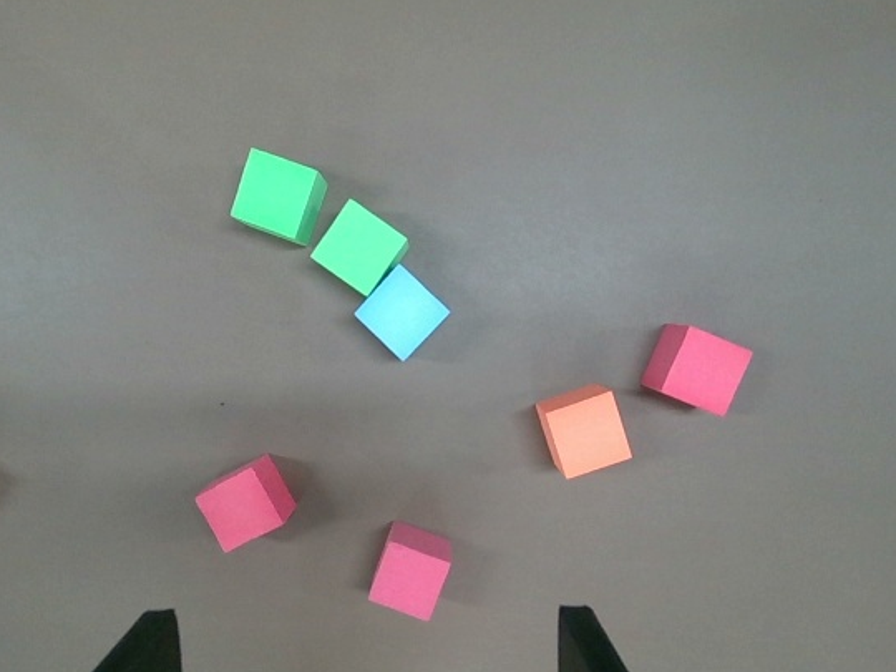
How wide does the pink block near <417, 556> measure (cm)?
6.0 centimeters

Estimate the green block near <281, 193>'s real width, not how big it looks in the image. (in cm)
7.1 centimeters

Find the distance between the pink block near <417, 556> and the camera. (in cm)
56.8 centimeters

